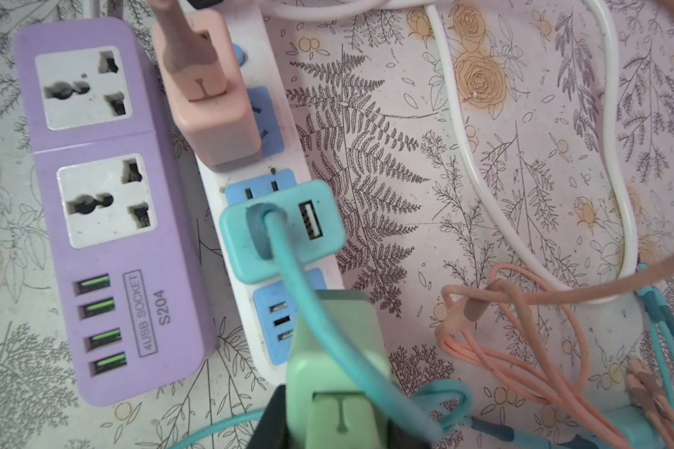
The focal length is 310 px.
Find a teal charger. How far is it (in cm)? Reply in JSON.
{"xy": [249, 263], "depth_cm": 10.2}
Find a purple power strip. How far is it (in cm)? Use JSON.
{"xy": [90, 141], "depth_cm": 13.8}
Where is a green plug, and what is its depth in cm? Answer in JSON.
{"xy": [312, 373], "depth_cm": 7.4}
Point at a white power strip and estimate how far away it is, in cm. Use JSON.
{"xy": [256, 26], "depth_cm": 16.2}
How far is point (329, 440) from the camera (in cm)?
6.9
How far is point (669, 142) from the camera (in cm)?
25.4
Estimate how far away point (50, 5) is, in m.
0.171
